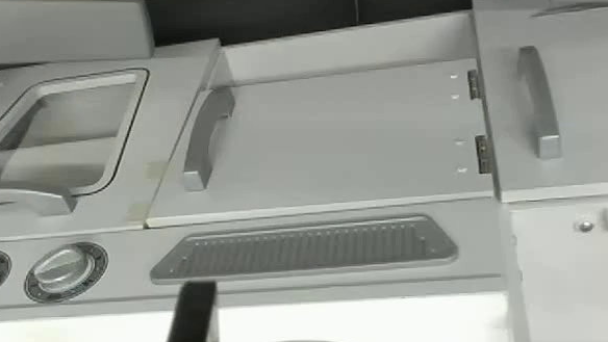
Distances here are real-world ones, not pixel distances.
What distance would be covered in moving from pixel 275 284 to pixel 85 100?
1.234 feet

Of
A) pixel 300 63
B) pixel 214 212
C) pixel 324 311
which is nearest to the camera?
pixel 324 311

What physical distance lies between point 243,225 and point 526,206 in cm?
18.7

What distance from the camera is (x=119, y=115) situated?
2.328ft

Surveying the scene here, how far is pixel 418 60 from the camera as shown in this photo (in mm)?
748

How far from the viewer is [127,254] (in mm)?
521

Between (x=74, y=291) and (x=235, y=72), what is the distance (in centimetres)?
34.5

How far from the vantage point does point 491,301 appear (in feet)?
1.385

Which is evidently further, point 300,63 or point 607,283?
point 300,63

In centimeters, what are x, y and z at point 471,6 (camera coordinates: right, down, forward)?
(16.3, -16.0, 76.5)

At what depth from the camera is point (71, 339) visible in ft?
1.577

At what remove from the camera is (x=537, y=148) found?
0.515 m

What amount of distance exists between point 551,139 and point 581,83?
9.8cm

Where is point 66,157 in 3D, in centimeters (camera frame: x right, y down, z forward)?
(-20.6, -1.1, 66.1)

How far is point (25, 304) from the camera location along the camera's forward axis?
496 millimetres

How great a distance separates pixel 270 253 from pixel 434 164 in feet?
0.439

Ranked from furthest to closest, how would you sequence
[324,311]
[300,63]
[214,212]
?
[300,63], [214,212], [324,311]

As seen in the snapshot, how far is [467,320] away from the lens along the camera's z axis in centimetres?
43.1

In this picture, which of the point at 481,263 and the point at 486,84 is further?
the point at 486,84

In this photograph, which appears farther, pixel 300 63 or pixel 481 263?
pixel 300 63

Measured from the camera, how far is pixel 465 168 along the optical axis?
52.2 cm

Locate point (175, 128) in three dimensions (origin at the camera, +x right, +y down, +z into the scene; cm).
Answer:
(-11.1, -3.6, 65.9)

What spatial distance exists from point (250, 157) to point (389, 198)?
132 mm
